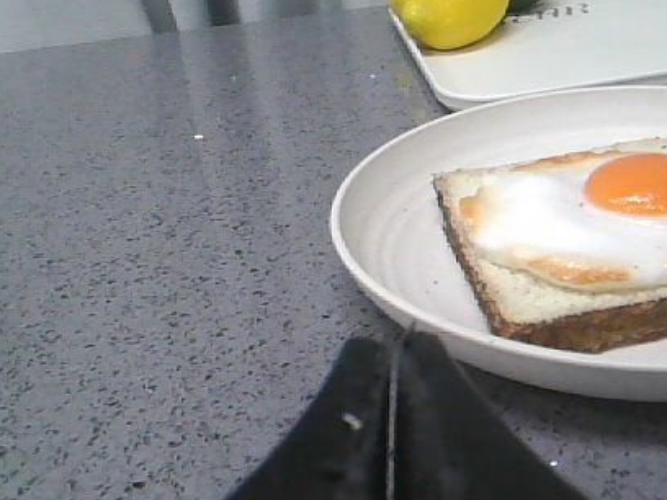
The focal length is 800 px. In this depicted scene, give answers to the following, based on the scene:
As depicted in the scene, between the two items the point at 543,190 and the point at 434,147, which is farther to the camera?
the point at 434,147

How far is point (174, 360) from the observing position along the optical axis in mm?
262

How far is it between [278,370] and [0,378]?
0.092 metres

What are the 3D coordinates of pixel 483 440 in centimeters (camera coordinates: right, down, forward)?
(1.6, 2.0, 8.6)

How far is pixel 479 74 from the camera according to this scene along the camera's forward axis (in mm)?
471

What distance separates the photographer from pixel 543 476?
0.079m

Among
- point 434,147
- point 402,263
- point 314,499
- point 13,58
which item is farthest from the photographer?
point 13,58

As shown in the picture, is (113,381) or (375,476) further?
(113,381)

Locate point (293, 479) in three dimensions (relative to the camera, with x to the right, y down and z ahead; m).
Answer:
(-0.004, 0.022, 0.081)

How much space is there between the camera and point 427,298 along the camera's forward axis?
26.2 centimetres

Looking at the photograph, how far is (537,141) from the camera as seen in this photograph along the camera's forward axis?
1.132 feet

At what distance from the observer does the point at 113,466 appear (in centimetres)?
22.4

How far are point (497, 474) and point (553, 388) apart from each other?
12.8cm

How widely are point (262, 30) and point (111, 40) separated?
0.136 m

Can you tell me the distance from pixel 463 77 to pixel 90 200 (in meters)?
0.222

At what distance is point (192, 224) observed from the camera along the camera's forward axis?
348 mm

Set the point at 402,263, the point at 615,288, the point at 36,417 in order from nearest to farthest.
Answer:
the point at 615,288, the point at 36,417, the point at 402,263

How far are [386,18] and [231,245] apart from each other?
36.7 cm

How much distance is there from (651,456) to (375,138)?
24.5 centimetres

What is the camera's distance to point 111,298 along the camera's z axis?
30.4 centimetres

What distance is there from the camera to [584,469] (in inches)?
7.69

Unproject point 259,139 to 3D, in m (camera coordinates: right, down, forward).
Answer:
(-0.040, -0.059, 0.429)
